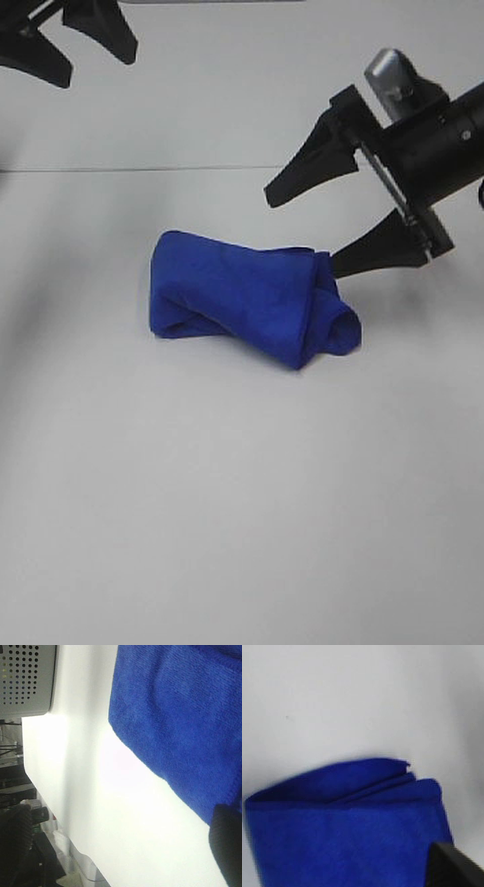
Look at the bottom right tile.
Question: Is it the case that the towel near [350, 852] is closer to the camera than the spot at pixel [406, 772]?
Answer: Yes

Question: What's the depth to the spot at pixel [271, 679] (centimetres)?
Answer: 36.0

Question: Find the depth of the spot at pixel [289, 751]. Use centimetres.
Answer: 35.7

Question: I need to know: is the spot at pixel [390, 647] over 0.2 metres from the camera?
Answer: Yes

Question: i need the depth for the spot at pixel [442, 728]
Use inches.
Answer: 17.3

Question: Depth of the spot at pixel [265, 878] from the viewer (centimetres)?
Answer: 31.7

